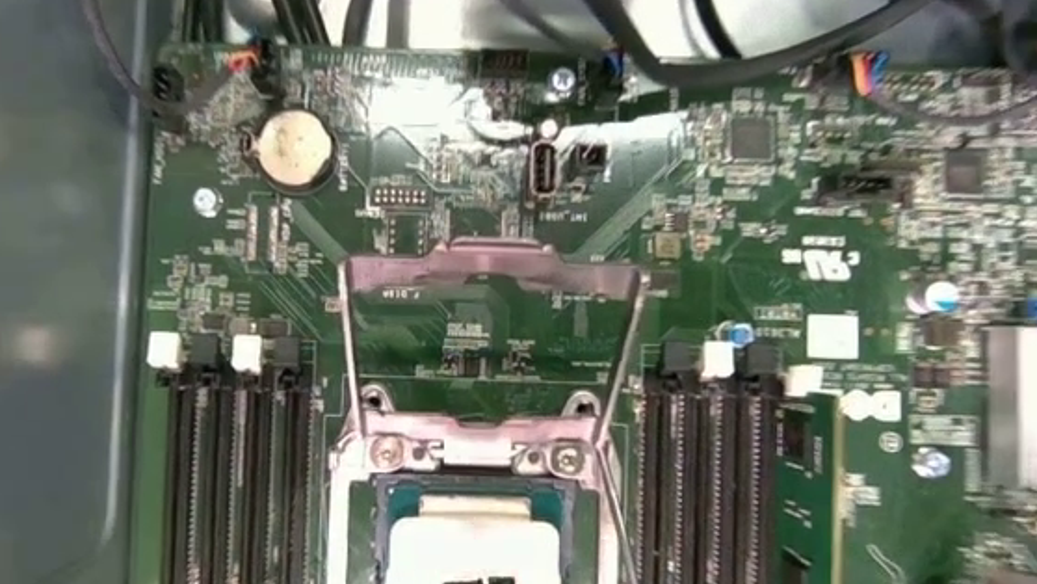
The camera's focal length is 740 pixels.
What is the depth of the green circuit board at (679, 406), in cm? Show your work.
Actual size ≈ 22.3 cm
Opposite edges: (142, 393), (982, 414)
Apparent size = √((982 − 142)² + (414 − 393)²) = 840 px
Depth = focal length × actual size / apparent size = 740 × 22.3 / 840 = 19.6 cm
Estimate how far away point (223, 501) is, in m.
0.191
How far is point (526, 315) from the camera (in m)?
0.196
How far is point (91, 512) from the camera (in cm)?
17.7
